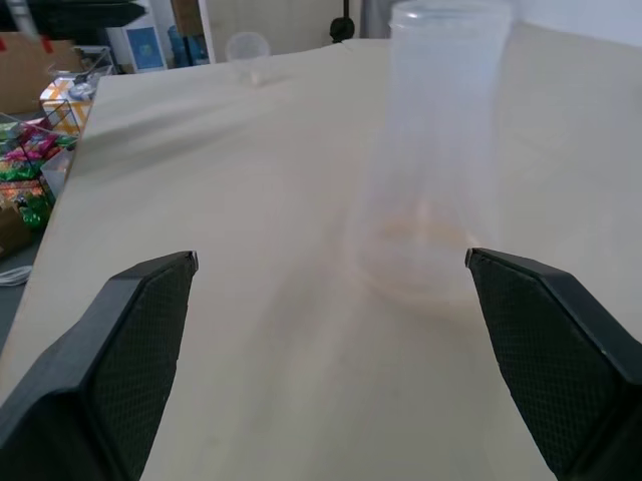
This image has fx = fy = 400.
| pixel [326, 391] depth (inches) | 6 |
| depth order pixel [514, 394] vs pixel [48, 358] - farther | pixel [514, 394] |
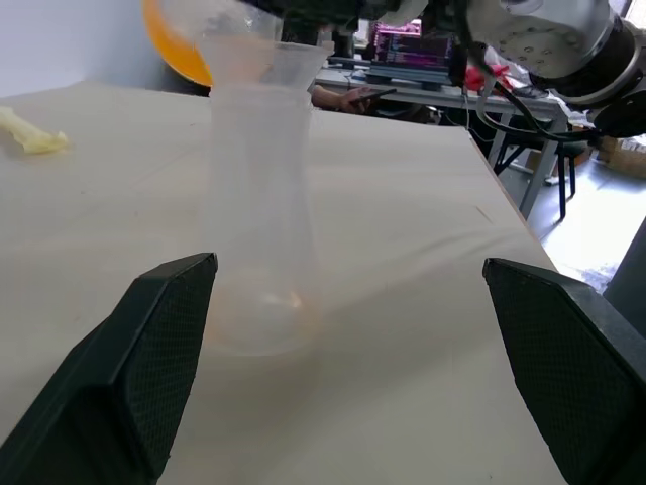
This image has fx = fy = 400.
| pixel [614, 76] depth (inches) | 11 |
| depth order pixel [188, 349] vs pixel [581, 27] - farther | pixel [581, 27] |
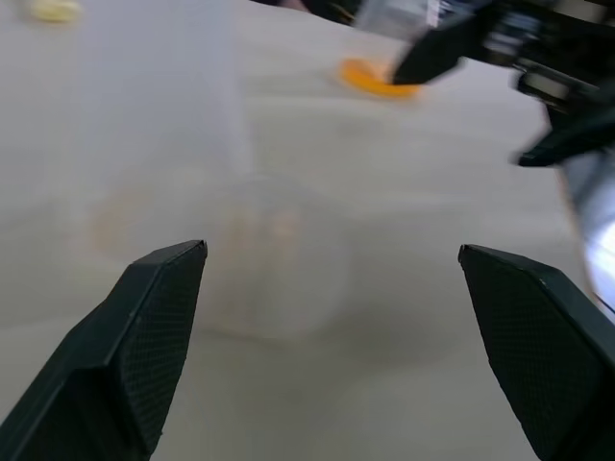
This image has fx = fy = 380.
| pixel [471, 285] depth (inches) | 4 |
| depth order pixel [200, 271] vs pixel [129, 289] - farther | pixel [200, 271] |
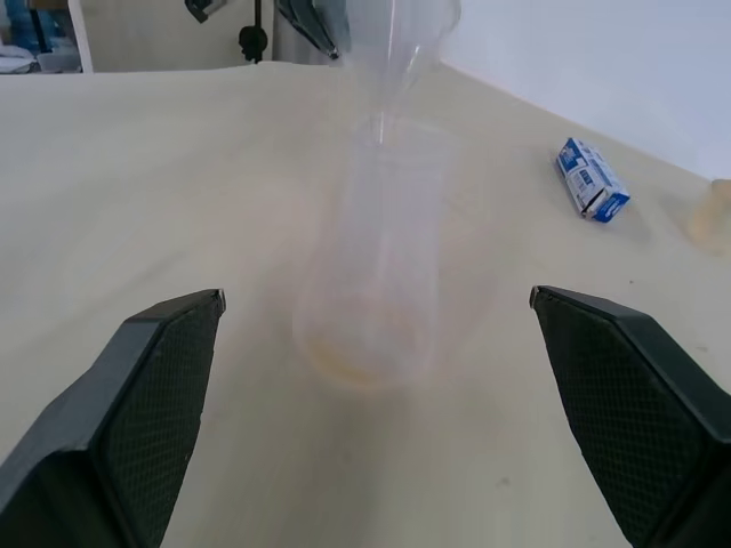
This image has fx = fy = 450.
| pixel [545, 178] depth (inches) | 20 |
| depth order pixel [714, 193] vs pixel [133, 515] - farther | pixel [714, 193] |
